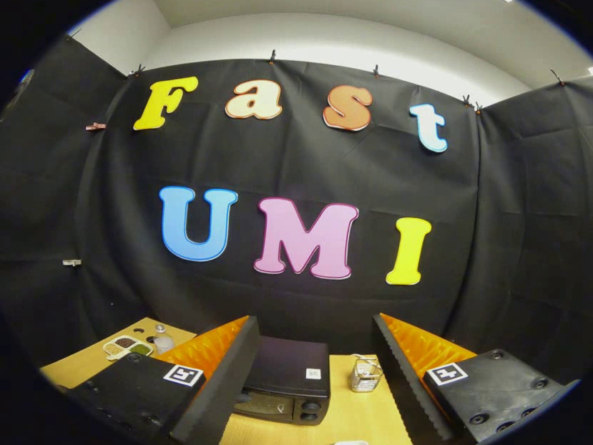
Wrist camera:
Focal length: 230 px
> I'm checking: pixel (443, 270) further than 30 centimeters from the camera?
yes
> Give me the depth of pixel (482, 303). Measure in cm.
70.4 centimeters
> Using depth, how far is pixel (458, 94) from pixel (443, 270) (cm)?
106.4 centimeters
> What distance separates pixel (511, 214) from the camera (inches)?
26.0 inches
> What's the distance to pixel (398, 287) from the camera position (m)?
0.808 meters
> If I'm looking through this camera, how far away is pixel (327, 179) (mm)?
820 millimeters
